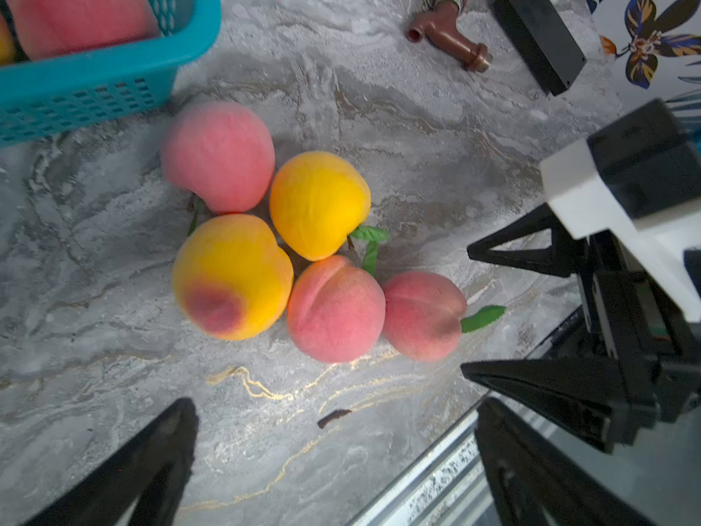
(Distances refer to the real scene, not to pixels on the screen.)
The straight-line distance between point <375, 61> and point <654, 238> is 0.274 metres.
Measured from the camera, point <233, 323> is 0.184 metres away.
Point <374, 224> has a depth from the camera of 0.295 metres.
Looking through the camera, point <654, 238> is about 0.132 metres away.
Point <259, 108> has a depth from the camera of 0.254 metres.
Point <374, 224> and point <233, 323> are 0.165 metres apart.
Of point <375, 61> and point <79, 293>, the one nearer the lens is point <79, 293>.
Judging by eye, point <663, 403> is 0.152 metres from the camera.
